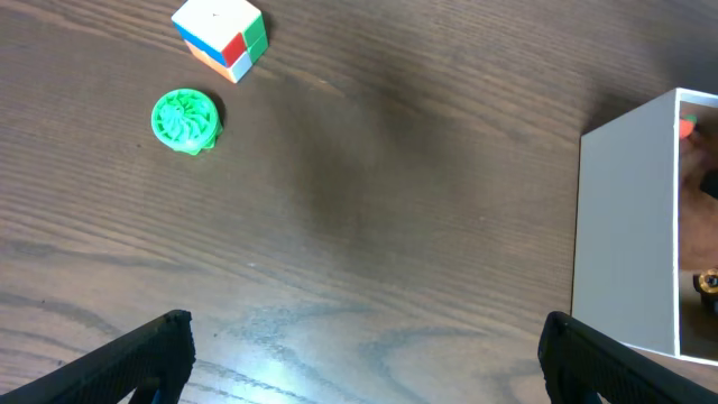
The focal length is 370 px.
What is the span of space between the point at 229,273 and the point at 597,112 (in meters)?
0.384

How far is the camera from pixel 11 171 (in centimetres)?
29.9

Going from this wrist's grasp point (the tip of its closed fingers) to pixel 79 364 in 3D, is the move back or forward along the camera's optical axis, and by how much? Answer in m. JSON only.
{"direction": "back", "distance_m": 0.030}

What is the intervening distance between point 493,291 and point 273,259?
194mm

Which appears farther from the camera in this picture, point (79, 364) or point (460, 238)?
point (460, 238)

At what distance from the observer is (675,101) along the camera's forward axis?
255mm

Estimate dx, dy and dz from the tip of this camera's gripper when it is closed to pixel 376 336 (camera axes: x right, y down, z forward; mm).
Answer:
(13, 78, 210)

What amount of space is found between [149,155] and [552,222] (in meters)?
0.367

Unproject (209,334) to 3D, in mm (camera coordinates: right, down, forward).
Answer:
(-123, 107, 292)

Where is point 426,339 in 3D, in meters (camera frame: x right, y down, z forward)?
(0.055, 0.116, 0.309)

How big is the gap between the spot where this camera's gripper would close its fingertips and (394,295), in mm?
224

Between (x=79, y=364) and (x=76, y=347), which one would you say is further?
(x=76, y=347)

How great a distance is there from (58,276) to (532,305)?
1.303 feet

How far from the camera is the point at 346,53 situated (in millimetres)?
349

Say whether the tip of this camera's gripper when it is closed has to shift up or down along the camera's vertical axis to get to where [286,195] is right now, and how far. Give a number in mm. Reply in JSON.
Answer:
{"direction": "up", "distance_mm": 40}

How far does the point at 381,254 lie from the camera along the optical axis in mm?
318

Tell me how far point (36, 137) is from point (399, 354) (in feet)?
1.173

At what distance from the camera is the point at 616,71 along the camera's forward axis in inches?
14.83

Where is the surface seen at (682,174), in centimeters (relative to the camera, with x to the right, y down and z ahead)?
(23.7, -2.1, 26.7)

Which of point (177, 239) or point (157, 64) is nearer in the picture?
point (177, 239)

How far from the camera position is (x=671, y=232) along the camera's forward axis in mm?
238

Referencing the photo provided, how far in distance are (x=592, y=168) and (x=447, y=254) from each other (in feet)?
0.512

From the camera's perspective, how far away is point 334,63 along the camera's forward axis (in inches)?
13.61

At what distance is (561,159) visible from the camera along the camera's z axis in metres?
0.352

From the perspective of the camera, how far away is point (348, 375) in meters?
0.298
